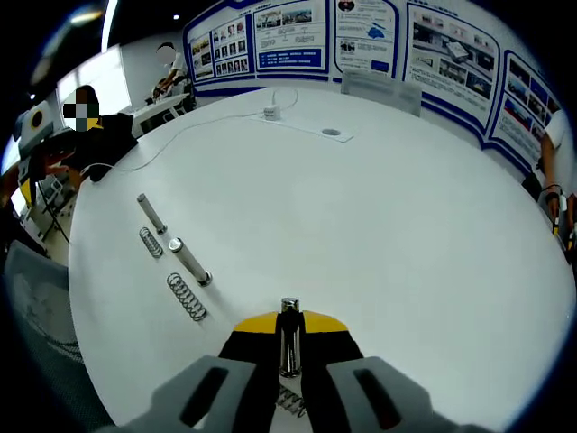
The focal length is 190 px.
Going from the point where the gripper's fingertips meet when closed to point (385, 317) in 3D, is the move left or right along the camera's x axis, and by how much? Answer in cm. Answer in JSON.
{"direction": "right", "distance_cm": 7.6}

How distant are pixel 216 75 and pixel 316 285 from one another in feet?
13.37

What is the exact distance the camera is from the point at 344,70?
717 mm

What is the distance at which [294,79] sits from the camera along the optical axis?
196.9 centimetres

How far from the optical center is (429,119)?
1.31 meters

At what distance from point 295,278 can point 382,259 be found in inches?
3.52

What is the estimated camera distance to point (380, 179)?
0.26 meters

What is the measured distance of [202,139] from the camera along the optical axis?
0.39 meters

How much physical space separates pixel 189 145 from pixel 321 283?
1.364ft

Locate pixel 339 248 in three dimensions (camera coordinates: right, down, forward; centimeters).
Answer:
(4.7, 2.5, 18.4)

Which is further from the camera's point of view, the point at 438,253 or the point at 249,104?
the point at 249,104

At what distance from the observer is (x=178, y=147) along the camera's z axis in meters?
0.38

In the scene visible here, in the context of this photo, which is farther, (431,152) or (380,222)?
(431,152)

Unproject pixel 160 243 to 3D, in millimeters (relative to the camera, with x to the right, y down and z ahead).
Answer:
(-158, 24, 190)

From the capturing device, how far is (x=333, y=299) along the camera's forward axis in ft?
0.49

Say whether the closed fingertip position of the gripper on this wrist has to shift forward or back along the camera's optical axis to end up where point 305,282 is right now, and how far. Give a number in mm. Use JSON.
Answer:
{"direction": "forward", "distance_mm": 35}

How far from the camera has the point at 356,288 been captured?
0.15m

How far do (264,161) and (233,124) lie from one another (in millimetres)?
249

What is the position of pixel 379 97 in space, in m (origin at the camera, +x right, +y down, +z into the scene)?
(0.436, -0.626, 0.726)

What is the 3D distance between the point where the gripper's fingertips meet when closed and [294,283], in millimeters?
36

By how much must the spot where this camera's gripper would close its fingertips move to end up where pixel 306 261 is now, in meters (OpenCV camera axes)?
(0.009, -0.026, 0.050)

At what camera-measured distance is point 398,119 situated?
52.2cm

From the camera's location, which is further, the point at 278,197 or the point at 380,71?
the point at 380,71

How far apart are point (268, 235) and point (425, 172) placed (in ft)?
1.02

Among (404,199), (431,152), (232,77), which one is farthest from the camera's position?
(232,77)

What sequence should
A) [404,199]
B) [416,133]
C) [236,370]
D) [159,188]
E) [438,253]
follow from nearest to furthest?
[236,370] → [438,253] → [404,199] → [159,188] → [416,133]
